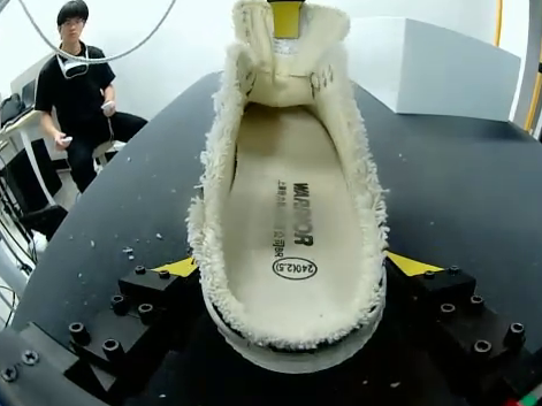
**More than 0.08m between the camera and the spot at pixel x=124, y=252?**
yep

**More than 0.66m between the camera and the spot at pixel x=173, y=109?**
nope

**More than 2.5m between the camera and the spot at pixel x=124, y=121?**
nope

**More than 0.07m between the camera and the spot at pixel x=190, y=266?**
yep

**More than 2m between the camera and the spot at pixel x=201, y=6?**
nope

**More than 0.6m between the camera and the spot at pixel x=483, y=36?**
yep

**From this vantage point, how far off is the spot at pixel x=425, y=1? In metres, please.**
0.890

